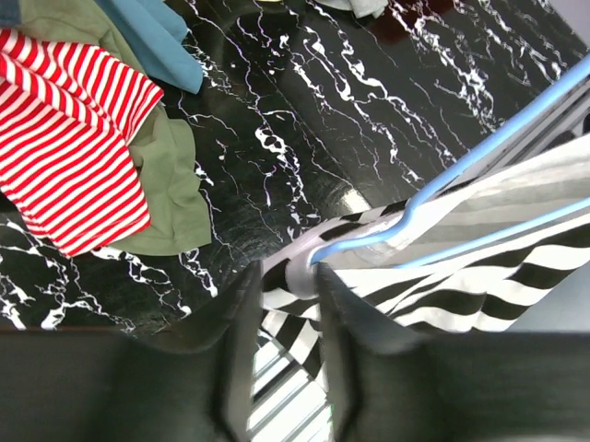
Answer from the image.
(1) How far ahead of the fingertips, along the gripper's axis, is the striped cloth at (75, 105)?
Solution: Around 0.176 metres.
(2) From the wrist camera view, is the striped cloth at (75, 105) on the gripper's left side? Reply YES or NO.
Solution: YES.
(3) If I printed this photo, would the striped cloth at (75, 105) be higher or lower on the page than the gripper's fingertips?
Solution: Higher.
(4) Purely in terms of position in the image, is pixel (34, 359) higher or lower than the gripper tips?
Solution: Lower.
